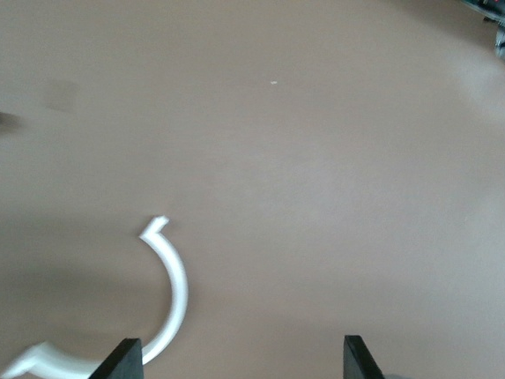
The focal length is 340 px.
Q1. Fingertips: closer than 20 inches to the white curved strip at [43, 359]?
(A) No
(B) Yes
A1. (B) Yes

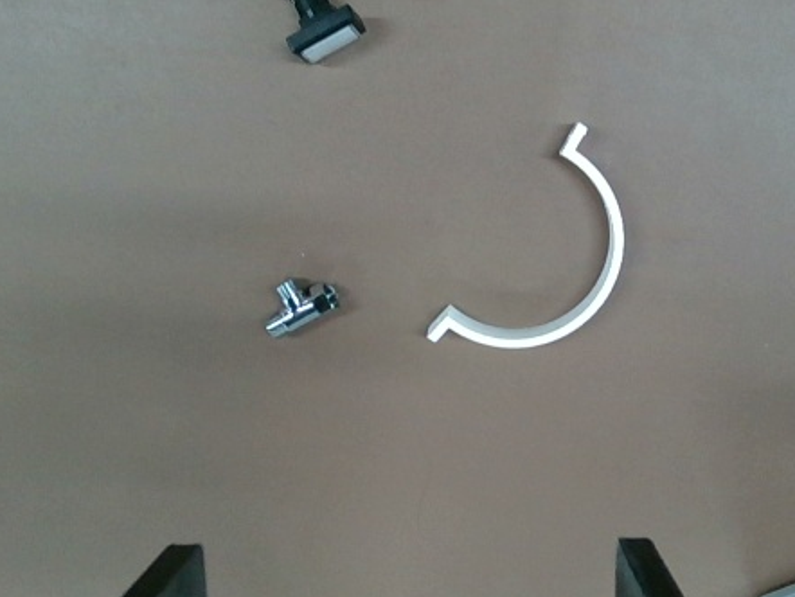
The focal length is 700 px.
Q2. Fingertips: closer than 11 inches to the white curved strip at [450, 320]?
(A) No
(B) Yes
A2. (A) No

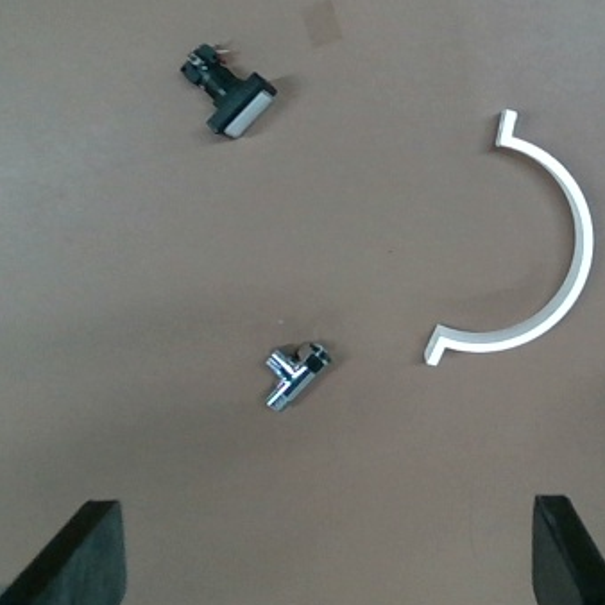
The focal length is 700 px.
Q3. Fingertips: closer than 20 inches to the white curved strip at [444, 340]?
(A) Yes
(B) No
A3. (A) Yes

